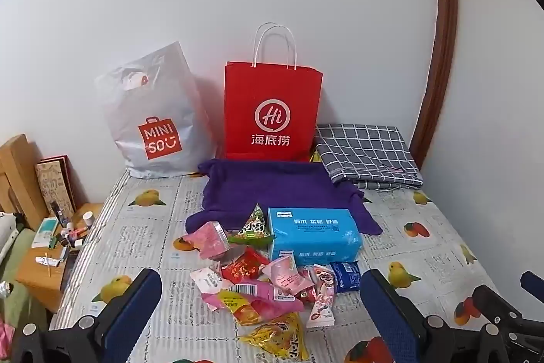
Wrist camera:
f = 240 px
[request] If I push the white Miniso bag at <150, 100> from its right side, will it move away from the centre or toward the centre of the photo? Answer in JSON.
[reply] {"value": "away from the centre"}
[request] If the white Miniso bag at <150, 100> were knocked straight sideways toward the closer of the photo's left and right edges, which edge would it head for, right or left? Answer in JSON.
[reply] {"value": "left"}
[request] If a lamp at the camera lit two equally pale objects, which would get more light, the yellow packet at <281, 336> or the blue tissue pack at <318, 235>? Answer in JSON.
[reply] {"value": "the yellow packet"}
